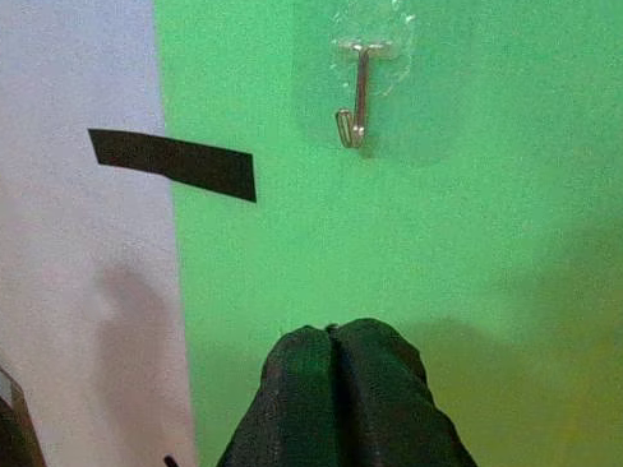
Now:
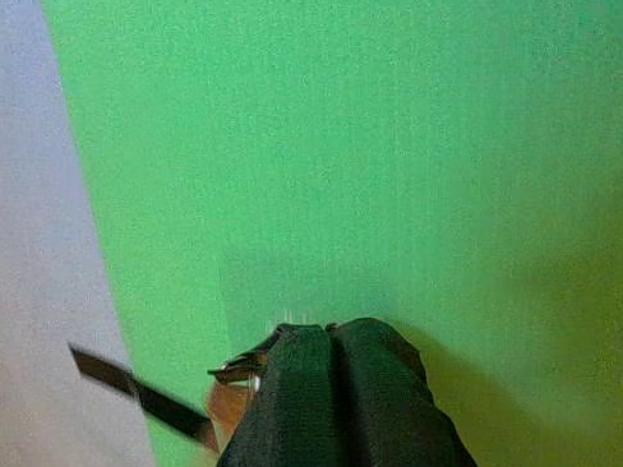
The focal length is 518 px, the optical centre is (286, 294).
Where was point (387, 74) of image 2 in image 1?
out of view
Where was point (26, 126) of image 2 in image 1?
out of view
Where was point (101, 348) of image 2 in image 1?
[126, 114]
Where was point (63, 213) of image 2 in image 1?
out of view
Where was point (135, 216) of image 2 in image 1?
out of view
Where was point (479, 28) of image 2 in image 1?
out of view
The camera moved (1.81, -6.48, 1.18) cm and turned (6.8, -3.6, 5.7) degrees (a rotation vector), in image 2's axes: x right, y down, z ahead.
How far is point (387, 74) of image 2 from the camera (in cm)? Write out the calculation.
Same point in image 1: out of view, so can't triangulate
Estimated depth ~ 8.3 cm
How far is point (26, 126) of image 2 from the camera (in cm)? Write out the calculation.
Same point in image 1: out of view, so can't triangulate
Estimated depth ~ 19.0 cm
